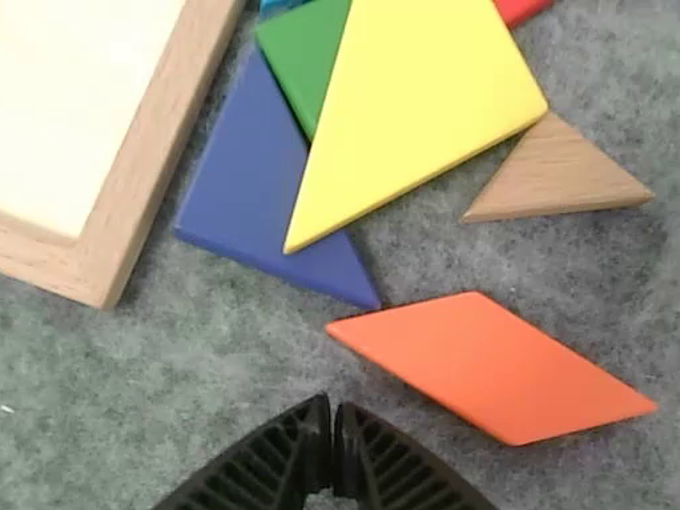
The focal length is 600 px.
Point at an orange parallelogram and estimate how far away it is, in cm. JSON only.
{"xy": [493, 366], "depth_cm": 13.0}
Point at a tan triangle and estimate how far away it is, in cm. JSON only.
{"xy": [552, 175], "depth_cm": 13.9}
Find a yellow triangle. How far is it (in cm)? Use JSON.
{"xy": [406, 93], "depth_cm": 13.1}
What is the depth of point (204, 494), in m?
0.092
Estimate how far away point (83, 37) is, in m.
0.132
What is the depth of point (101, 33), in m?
0.133
